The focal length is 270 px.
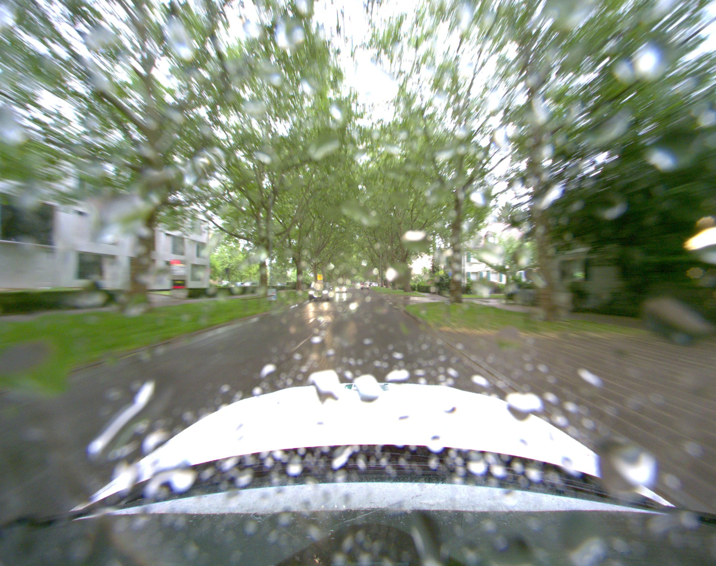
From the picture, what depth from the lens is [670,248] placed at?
893 cm

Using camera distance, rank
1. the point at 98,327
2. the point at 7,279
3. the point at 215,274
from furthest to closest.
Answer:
the point at 215,274 > the point at 7,279 > the point at 98,327

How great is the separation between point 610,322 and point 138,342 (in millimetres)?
14693

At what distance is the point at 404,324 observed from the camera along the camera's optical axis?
9.68m

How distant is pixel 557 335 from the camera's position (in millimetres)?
7127

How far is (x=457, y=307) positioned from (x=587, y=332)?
21.8 ft

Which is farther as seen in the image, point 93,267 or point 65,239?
point 93,267

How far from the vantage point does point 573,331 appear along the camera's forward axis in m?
7.51

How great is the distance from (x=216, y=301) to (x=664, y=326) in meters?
22.3

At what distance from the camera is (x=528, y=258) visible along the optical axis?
27474mm

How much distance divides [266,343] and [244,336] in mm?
1386

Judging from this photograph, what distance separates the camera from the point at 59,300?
12.8m

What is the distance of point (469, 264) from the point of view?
39.6m

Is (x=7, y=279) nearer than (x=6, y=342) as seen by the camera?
No

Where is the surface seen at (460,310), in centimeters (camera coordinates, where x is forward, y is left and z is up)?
(1264, -462, -137)

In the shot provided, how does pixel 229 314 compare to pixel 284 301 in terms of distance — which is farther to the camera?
pixel 284 301

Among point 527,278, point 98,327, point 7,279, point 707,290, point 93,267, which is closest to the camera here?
point 98,327

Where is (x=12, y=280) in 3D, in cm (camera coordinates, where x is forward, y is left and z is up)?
(1869, 2446, 4)

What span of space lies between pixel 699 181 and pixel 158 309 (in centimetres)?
2093

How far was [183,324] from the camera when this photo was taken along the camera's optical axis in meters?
9.29

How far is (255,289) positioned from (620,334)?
35646mm

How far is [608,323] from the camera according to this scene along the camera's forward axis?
30.1 feet

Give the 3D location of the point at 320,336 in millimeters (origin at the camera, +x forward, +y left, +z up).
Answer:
(7635, 1203, -1549)
